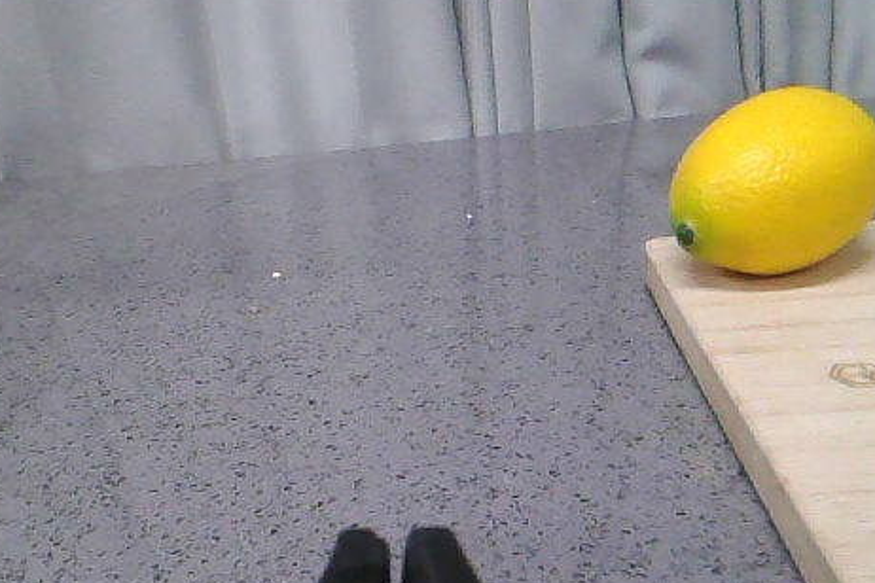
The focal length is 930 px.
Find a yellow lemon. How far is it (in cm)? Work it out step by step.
Position in the image: (781, 182)
Edges: (779, 89), (779, 273)
Span in pixels = 273 - 89 = 184 px
Real span: about 6.9 cm
Depth = focal length * real span / span in pixels = 930 * 6.9 / 184 = 34.9 cm
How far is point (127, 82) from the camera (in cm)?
70.1
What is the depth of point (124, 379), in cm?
38.2
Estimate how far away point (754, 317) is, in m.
0.329
